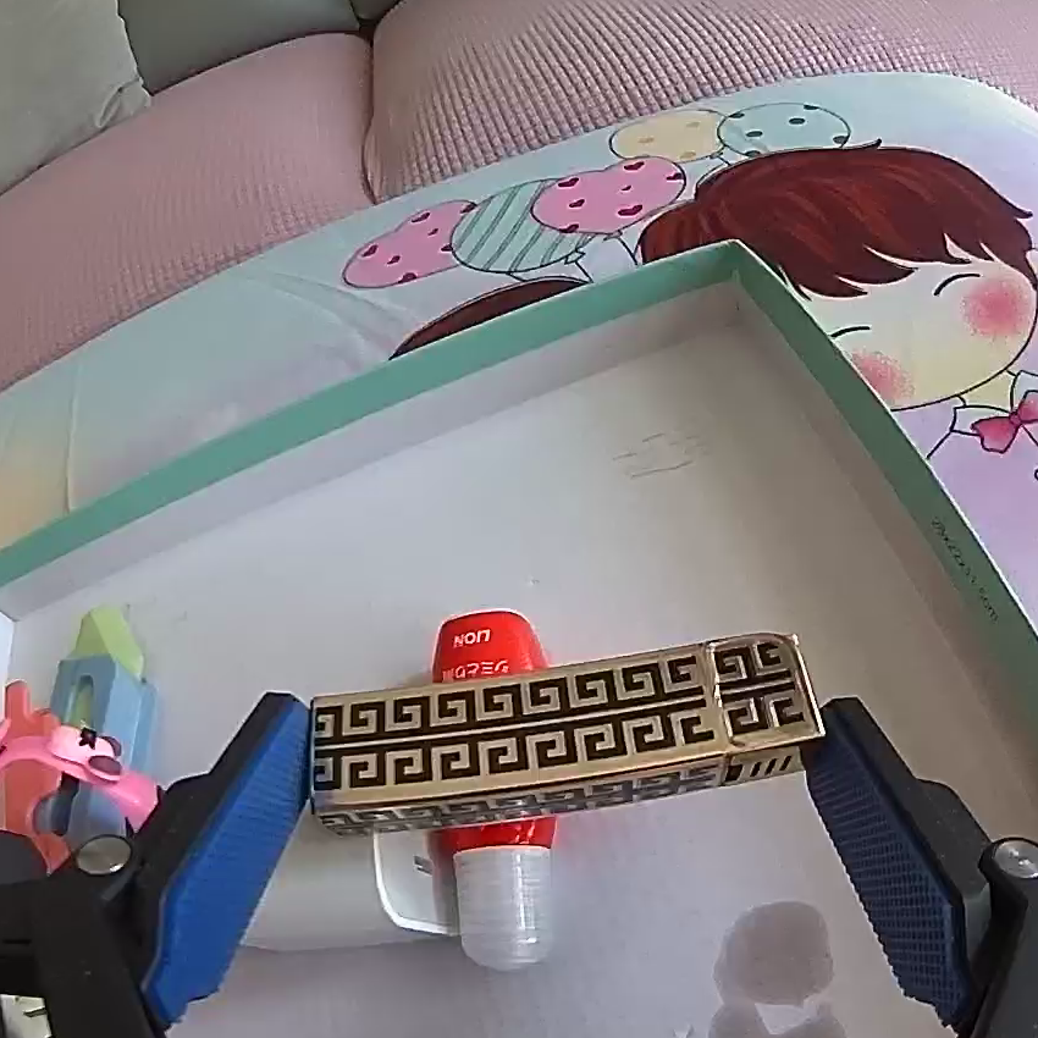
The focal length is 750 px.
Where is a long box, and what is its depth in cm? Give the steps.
Pixel: (566, 719)
Edges: (553, 669), (573, 811)
Apparent span = √((573 - 553)² + (811 - 669)²) = 143 px
Physical span ≈ 2.3 cm
Depth = focal length × physical span / apparent span = 750 × 2.3 / 143 = 12.1 cm
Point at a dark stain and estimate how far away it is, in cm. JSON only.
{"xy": [779, 994], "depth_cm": 12.0}
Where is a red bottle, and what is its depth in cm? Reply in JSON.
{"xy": [486, 652], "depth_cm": 15.8}
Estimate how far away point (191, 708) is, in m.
0.189
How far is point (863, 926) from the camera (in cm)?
12.3
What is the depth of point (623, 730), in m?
0.108
